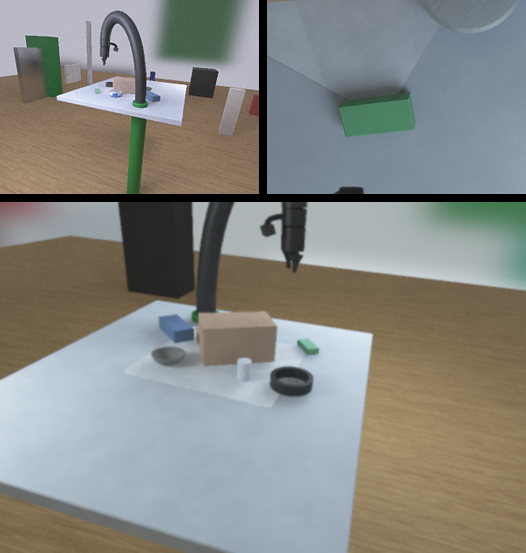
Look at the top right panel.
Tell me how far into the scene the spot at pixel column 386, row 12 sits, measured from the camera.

272 mm

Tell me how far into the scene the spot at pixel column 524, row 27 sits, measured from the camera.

262 mm

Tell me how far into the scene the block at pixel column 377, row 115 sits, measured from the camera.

289 mm

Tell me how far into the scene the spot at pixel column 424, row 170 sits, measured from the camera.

323 mm

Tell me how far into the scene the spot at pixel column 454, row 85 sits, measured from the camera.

287 mm

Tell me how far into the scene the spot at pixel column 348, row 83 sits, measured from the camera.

299 mm

